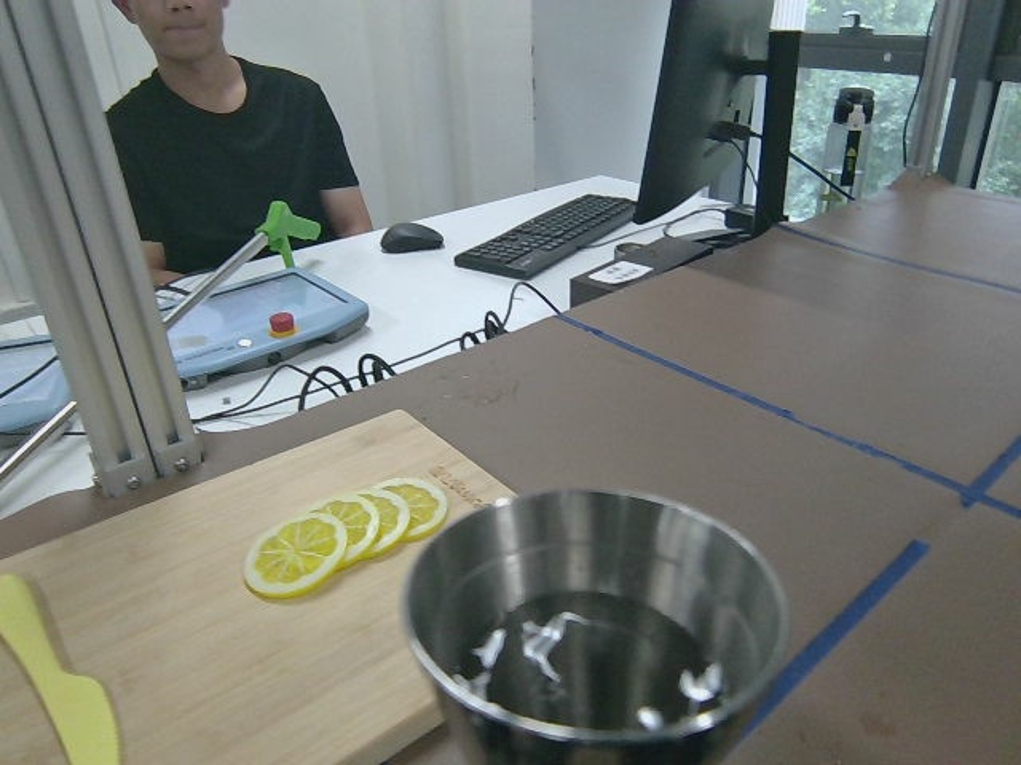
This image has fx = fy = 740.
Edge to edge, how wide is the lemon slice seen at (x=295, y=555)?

The real-world width of the lemon slice seen at (x=295, y=555) is close to 0.058 m.

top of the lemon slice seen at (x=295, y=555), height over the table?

The top of the lemon slice seen at (x=295, y=555) is 0.028 m above the table.

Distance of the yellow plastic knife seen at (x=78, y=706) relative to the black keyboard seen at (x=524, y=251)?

Measured in 3D, the distance from the black keyboard seen at (x=524, y=251) to the yellow plastic knife seen at (x=78, y=706) is 0.963 m.

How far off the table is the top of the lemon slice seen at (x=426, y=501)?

The top of the lemon slice seen at (x=426, y=501) is 0.020 m above the table.

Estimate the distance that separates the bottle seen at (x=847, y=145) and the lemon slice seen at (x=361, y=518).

Measured point to point, the bottle seen at (x=847, y=145) and the lemon slice seen at (x=361, y=518) are 1.099 m apart.

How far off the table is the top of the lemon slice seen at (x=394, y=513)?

Measured up from the table, the highest point of the lemon slice seen at (x=394, y=513) is at 0.026 m.

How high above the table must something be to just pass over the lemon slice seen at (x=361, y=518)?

The top of the lemon slice seen at (x=361, y=518) is 0.029 m above the table.

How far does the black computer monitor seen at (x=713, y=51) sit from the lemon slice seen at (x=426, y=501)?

As the crow flies, the lemon slice seen at (x=426, y=501) to the black computer monitor seen at (x=713, y=51) is 0.726 m.

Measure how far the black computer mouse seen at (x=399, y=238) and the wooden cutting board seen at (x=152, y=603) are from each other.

The actual distance between the black computer mouse seen at (x=399, y=238) and the wooden cutting board seen at (x=152, y=603) is close to 0.944 m.

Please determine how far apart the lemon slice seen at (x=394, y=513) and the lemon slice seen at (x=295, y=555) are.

The actual distance between the lemon slice seen at (x=394, y=513) and the lemon slice seen at (x=295, y=555) is close to 0.061 m.

